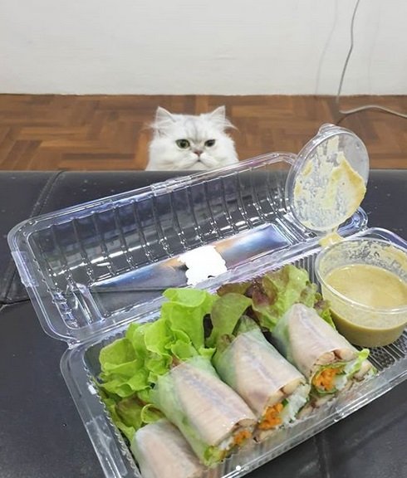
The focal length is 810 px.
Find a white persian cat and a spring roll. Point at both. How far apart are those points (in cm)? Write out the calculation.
White persian cat: at (191, 141), depth ~ 116.5 cm
Spring roll: at (262, 380), depth ~ 61.1 cm
Difference in the image plane ~ 25.5 cm
Depth difference = 116.5 - 61.1 = 55.4 cm
Total distance = sqrt(difference in the image plane**2 + depth difference**2) = sqrt(25.5**2 + 55.4**2) = 61.0 cm
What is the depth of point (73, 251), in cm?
84.8
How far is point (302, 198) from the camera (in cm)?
84.4
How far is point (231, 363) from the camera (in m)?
0.635
